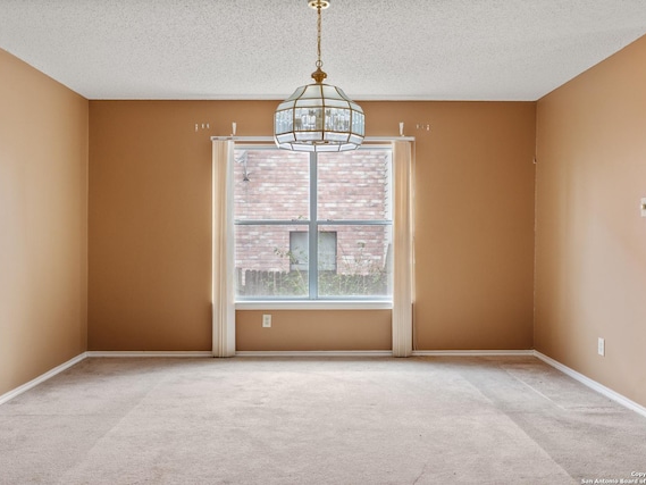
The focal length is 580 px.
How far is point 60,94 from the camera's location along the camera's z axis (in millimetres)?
5033

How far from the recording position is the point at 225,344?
18.3ft

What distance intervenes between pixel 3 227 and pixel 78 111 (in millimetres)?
1714

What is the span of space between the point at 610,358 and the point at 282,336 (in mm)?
2901

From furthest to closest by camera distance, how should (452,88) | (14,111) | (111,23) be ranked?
1. (452,88)
2. (14,111)
3. (111,23)

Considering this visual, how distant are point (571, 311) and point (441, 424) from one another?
195 cm

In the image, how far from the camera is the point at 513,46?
4068 mm

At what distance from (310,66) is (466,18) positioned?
1.40 meters

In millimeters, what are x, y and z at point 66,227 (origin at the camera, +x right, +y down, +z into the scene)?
(-2321, -134, 5185)

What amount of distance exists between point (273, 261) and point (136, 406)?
218cm

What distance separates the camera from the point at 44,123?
474cm

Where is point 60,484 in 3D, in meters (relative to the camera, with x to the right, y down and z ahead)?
(-1.26, 1.16, 2.76)

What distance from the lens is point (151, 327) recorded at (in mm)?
5655

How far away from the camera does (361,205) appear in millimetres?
5834

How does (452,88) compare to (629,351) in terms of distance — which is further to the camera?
(452,88)

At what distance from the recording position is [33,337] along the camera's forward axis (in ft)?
15.0

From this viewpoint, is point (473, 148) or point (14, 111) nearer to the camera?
point (14, 111)

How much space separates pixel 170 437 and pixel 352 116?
2.13 m

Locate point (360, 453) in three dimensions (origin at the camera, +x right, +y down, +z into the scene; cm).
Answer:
(21, 116, 316)

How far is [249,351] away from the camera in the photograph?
5.70 metres

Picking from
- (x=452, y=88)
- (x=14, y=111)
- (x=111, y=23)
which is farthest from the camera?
(x=452, y=88)

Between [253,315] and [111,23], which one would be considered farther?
[253,315]

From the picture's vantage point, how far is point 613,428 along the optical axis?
11.8ft
